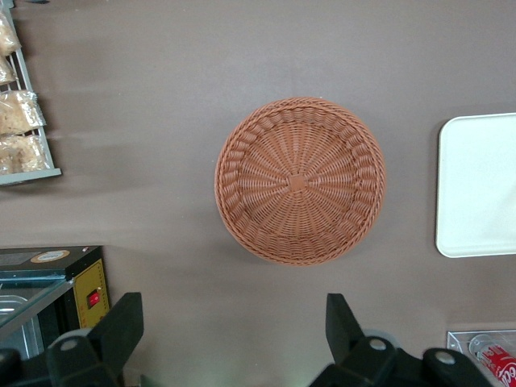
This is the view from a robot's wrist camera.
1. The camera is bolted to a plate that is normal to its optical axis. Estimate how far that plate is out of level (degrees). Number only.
10
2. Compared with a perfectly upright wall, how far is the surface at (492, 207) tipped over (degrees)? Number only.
90
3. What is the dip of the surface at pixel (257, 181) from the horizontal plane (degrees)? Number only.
2
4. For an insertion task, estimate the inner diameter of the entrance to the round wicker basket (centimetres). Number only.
28
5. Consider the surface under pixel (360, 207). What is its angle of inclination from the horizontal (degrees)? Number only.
52
